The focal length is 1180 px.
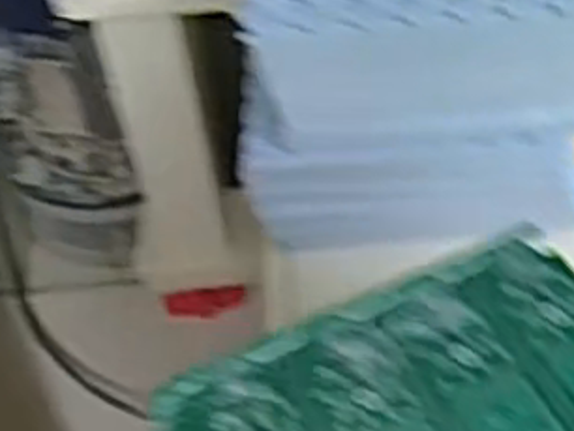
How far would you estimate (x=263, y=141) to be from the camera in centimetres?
53.4

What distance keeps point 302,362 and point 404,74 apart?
0.20m

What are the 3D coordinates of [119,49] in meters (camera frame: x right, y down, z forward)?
(-0.090, -0.090, 0.654)

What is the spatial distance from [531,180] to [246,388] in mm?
243

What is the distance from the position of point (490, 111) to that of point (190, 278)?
34.7 cm

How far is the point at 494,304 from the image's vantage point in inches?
13.39

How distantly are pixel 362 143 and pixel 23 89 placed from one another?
51.0 centimetres

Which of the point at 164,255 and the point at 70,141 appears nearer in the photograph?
the point at 164,255

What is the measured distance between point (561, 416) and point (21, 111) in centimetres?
73.9

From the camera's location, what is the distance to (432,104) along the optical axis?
19.88 inches

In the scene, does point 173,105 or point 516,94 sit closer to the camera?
point 516,94

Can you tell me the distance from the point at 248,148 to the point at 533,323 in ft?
0.75

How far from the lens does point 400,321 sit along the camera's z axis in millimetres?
339

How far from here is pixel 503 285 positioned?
1.129ft

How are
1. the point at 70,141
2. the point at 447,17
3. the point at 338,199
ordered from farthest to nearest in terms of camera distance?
1. the point at 70,141
2. the point at 338,199
3. the point at 447,17

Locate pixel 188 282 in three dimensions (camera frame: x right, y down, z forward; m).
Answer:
(-0.066, 0.045, 0.812)

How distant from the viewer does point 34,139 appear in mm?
1007

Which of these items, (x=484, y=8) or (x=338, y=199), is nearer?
(x=484, y=8)

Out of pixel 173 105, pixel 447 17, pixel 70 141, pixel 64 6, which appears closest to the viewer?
pixel 447 17

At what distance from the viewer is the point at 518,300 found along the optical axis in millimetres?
340

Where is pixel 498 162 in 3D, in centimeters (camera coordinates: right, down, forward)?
(9.4, -2.4, 52.2)

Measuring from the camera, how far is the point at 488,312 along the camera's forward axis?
33.9cm

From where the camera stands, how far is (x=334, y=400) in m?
0.32
